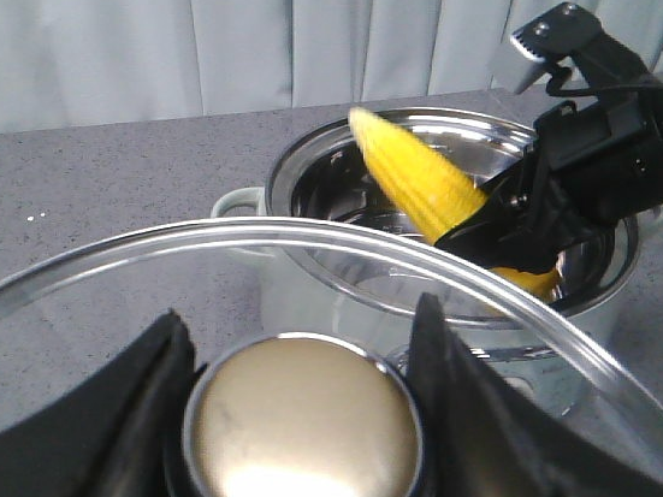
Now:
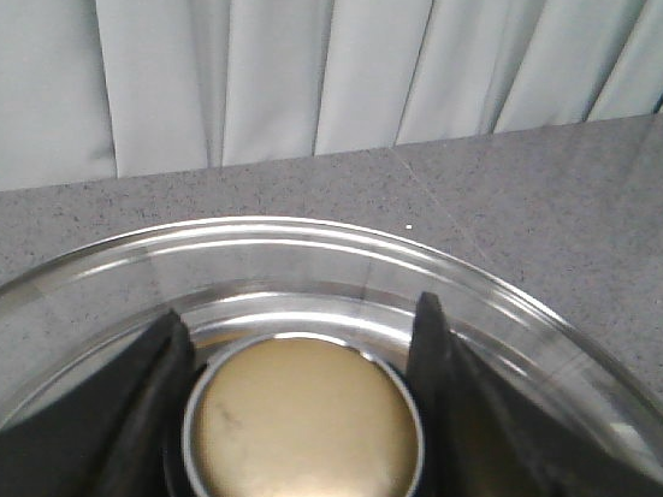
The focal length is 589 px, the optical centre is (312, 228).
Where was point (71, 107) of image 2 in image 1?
[269, 55]
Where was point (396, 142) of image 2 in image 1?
[491, 85]
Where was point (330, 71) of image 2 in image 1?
[440, 29]
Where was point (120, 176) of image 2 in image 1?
[294, 106]
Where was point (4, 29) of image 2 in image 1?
[237, 2]
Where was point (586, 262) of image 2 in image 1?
hidden
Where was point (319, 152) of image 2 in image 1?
[431, 93]
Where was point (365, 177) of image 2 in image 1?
[465, 108]
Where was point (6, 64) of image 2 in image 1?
[236, 25]
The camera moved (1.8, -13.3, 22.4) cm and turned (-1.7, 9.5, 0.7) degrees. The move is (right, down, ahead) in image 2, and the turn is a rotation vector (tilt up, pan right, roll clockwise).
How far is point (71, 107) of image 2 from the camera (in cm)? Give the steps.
In image 1: (269, 55)
Lens distortion: small
With the camera's turn undone = (269, 55) rotated by (1.7, -9.5, -0.7) degrees = (165, 32)
Parallax in x = 165 - 71 = 94 px
Pixels from centre = 165 - 312 = -147 px
Depth = (focal length * move right - pixels from centre * move ahead) / parallax = (589 * 1.8 - (-147) * 22.4) / 94 = (1060.2 - (-3292.8)) / 94 = 4353 / 94 = 46.3 cm
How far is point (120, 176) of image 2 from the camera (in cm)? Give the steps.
In image 1: (294, 106)
Lens distortion: small
With the camera's turn undone = (294, 106) rotated by (1.7, -9.5, -0.7) degrees = (193, 86)
Parallax in y = 86 - 176 = -90 px
Pixels from centre = 86 - 228 = -142 px
Depth = (focal length * move down - pixels from centre * move ahead) / parallax = (589 * (-13.3) - (-142) * 22.4) / (-90) = (-7833.7 - (-3180.8)) / (-90) = -4652.9 / (-90) = 51.7 cm
